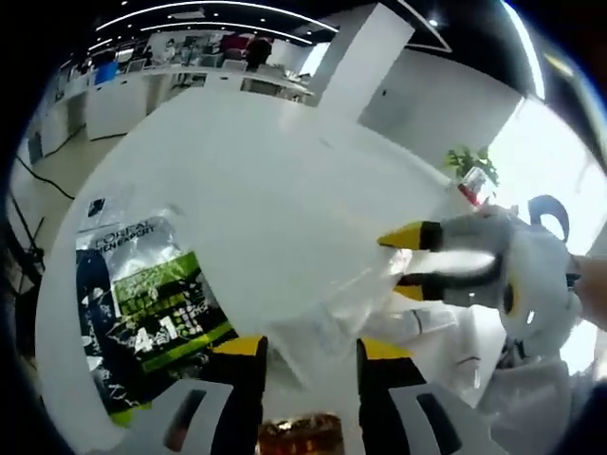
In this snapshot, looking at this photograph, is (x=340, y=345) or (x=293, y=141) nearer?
(x=340, y=345)

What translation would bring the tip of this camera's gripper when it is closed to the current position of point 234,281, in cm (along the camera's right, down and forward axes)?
(-5.7, -2.3, 2.1)

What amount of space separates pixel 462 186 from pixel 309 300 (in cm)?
24.9

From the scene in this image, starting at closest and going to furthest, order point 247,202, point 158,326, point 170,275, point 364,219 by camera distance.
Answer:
point 158,326
point 170,275
point 247,202
point 364,219

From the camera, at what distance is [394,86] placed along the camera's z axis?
6.915 feet

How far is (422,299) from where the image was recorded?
180 mm

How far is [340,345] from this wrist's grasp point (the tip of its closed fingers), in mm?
42

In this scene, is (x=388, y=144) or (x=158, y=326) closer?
(x=158, y=326)

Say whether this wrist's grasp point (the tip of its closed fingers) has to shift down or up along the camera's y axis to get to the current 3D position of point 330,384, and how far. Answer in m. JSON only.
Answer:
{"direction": "down", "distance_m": 0.050}

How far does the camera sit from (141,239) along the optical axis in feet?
0.408

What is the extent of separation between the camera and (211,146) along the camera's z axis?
255 mm

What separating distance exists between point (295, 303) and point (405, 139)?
9.233ft

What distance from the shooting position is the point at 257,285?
0.494 ft

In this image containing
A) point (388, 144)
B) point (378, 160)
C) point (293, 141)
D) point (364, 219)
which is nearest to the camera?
point (364, 219)

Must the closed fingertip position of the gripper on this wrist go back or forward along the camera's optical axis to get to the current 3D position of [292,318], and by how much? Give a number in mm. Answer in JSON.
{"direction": "forward", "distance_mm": 20}

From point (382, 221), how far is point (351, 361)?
8.68 inches

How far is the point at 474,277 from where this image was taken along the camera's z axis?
141 mm

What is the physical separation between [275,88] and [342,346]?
3000 mm

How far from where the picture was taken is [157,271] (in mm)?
117

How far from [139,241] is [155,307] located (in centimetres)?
6.4

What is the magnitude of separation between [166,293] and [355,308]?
0.156 m

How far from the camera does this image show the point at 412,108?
1.997 meters

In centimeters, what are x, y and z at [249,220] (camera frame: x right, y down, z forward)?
(-6.2, -2.5, 19.1)

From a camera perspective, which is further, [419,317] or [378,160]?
[378,160]

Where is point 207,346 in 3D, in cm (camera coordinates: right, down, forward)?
(-6.7, 6.5, 10.4)

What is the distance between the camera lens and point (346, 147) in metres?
0.498

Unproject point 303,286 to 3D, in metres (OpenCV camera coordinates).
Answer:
(-0.008, 0.035, 0.167)
